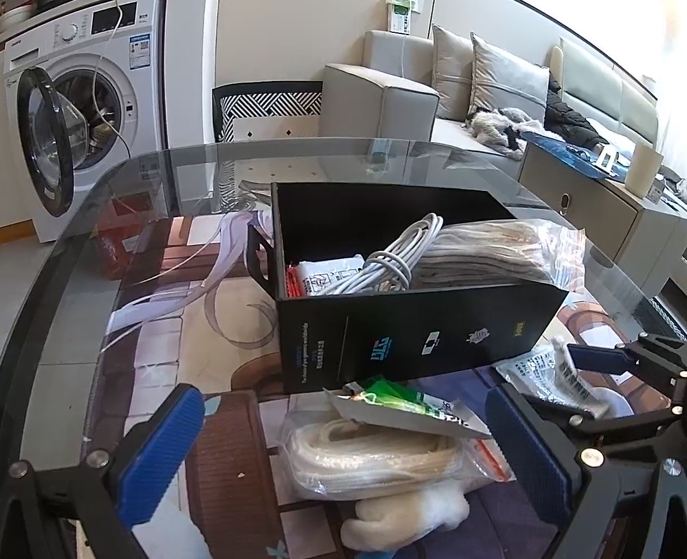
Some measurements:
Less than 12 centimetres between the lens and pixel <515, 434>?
Yep.
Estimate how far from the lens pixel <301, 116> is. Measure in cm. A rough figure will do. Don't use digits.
One hundred fifty-one centimetres.
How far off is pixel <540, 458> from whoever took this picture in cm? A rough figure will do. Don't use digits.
Seven centimetres.
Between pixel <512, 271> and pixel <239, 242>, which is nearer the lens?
Pixel <512, 271>.
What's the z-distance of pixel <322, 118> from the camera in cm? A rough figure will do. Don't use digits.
One hundred forty-seven centimetres.
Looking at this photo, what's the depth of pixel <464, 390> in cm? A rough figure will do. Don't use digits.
Nineteen centimetres.
